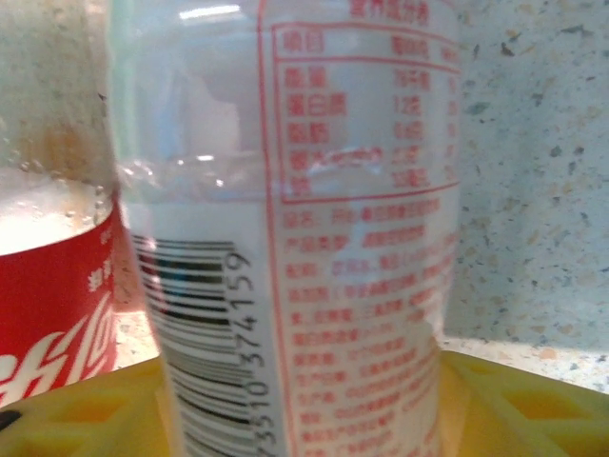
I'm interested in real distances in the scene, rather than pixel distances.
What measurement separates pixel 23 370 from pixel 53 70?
0.07 metres

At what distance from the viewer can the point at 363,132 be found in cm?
5.4

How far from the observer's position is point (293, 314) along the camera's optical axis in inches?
2.12

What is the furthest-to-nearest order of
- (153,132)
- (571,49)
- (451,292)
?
(451,292)
(571,49)
(153,132)

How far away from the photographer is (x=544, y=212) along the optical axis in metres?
0.09

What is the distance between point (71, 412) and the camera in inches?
2.61

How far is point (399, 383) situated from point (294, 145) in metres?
0.04

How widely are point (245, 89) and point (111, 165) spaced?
0.07m

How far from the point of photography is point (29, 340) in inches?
2.74

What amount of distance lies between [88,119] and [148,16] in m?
0.06

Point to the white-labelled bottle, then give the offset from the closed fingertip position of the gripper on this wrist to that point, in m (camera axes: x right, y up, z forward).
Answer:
(304, 238), offset (-0.002, 0.034, -0.040)

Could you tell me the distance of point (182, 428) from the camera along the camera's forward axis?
67 mm

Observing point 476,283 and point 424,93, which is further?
point 476,283

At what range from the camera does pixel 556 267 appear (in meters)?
0.09

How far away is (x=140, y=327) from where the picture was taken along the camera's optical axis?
0.389 feet

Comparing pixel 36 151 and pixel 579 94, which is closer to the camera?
pixel 579 94

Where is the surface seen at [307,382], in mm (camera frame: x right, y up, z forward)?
(0, -22, 56)

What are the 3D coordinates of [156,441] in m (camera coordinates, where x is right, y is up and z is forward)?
(-0.028, -0.039, 0.068)
